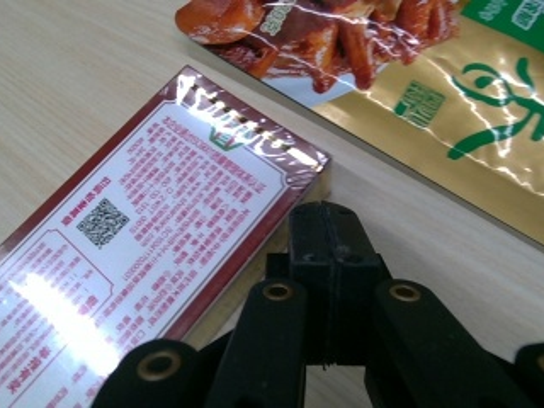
The scene depth at the spot at (328, 97) is 0.134 meters.
Seen from the camera, the spot at (141, 33) lies at a depth of 0.160 meters.
distance from the spot at (531, 187) to the spot at (344, 136) is roughly 0.062 meters
Checking the spot at (531, 187) against the spot at (63, 113), the farther from the camera turns out to be the spot at (63, 113).
The distance between the lens and the spot at (344, 136) is 0.131 meters.
Along the camera's viewing axis, the spot at (543, 31) is 0.126 meters out.
The spot at (63, 113) and the spot at (543, 31) are 0.181 meters apart.
The spot at (517, 56) is at a depth of 0.125 meters.
